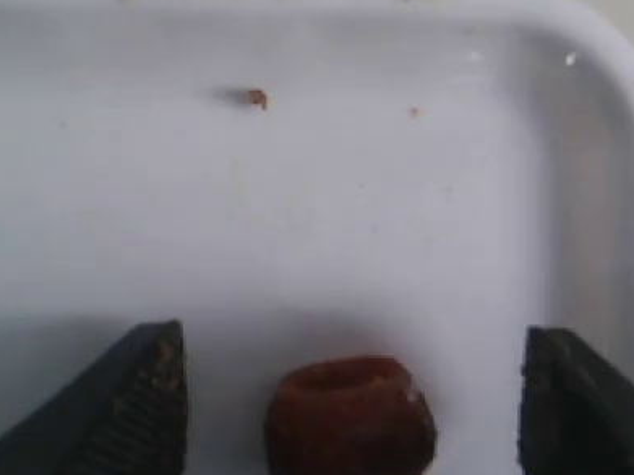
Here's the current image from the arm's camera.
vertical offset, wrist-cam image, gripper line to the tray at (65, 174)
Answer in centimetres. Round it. 3 up
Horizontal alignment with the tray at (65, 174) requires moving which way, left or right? left
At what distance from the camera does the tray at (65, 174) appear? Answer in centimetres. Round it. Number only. 13
